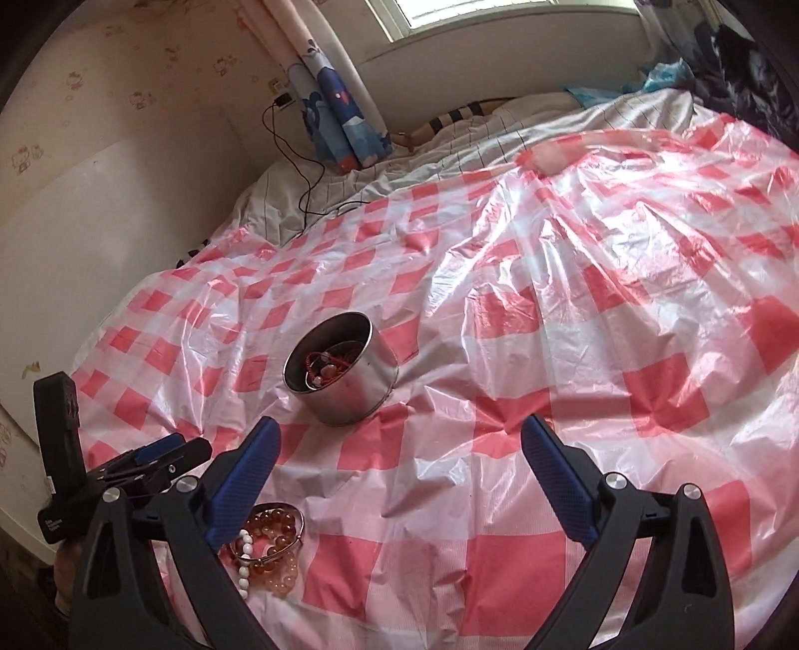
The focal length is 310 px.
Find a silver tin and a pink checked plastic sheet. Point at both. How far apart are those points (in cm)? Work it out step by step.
Silver tin: at (342, 402), depth: about 24.4 cm
Pink checked plastic sheet: at (608, 283), depth: about 21.8 cm
Offset across the image: about 24.7 cm
Depth offset = 24.4 - 21.8 = 2.6 cm
Distance = sqrt(offset across the image^2 + depth offset^2) = sqrt(24.7^2 + 2.6^2) = 24.8 cm
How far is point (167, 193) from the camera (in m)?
0.720
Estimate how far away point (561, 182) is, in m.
0.389
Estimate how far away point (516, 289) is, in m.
0.270
